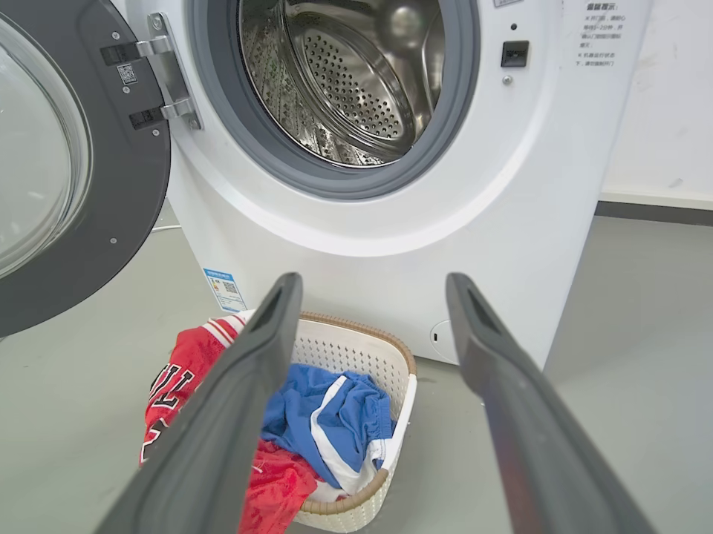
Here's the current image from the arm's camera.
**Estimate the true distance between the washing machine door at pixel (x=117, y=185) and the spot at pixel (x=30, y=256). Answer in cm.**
About 12.7 cm.

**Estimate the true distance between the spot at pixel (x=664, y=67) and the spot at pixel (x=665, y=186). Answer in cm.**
About 27.4 cm.

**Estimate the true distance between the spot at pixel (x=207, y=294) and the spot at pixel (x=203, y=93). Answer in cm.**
About 51.4 cm.

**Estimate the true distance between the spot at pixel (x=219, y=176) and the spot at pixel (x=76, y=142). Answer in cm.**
About 18.1 cm.

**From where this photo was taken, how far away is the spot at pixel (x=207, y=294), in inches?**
About 34.6 in.

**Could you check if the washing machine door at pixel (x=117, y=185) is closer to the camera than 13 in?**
No.

